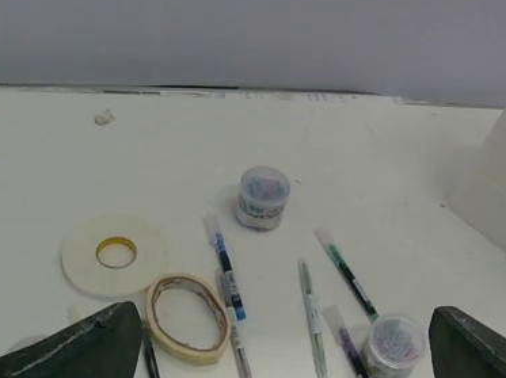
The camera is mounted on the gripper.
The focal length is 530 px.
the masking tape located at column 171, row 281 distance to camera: 562 mm
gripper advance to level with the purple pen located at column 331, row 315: 243 mm
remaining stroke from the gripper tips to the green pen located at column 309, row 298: 259 mm
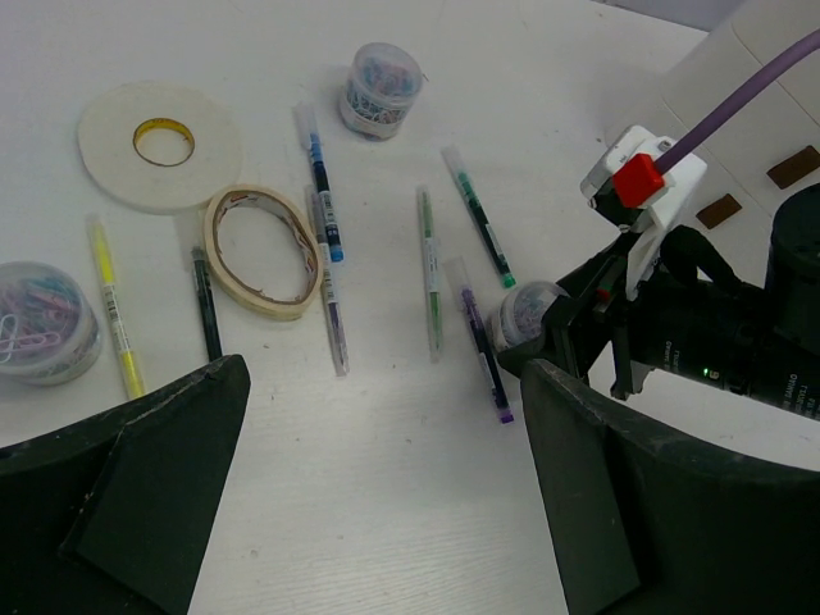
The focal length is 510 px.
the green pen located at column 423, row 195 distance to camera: 437 mm
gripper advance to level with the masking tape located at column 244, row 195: 218 mm
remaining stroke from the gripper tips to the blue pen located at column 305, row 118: 311 mm
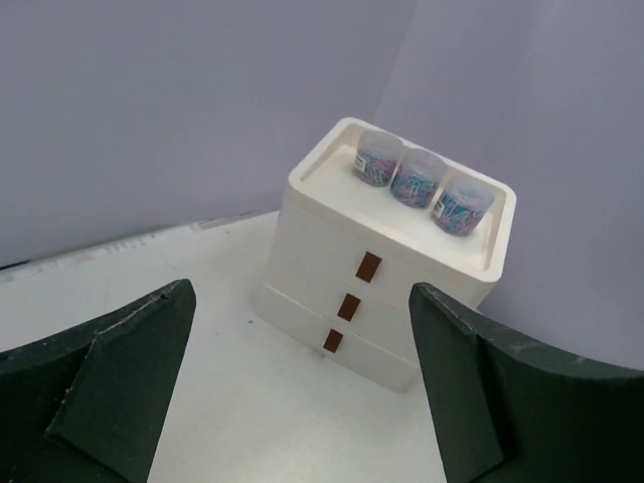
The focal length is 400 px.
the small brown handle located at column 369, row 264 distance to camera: 476 mm
